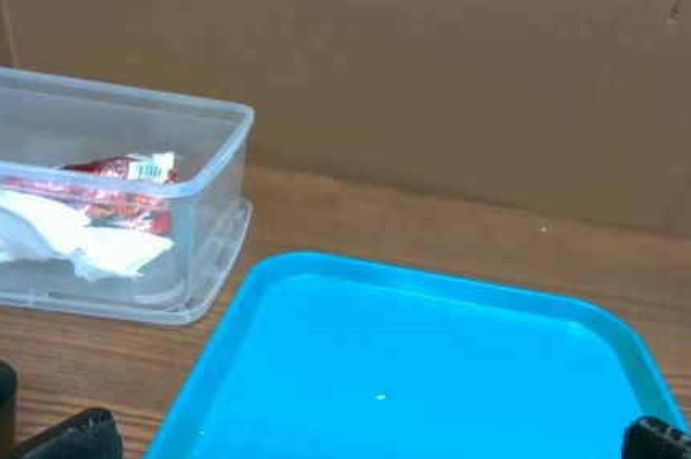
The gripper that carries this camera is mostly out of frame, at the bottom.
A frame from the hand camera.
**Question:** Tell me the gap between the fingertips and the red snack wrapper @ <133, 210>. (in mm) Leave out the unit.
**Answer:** 275

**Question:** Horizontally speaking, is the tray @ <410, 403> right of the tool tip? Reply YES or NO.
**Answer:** YES.

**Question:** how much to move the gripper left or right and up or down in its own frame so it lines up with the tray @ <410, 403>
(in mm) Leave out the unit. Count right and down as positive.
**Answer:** 22, 156

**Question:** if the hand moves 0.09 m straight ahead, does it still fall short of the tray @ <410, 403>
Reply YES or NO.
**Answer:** YES.

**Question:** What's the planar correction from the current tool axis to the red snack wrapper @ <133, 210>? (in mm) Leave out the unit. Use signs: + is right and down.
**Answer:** -147, 46

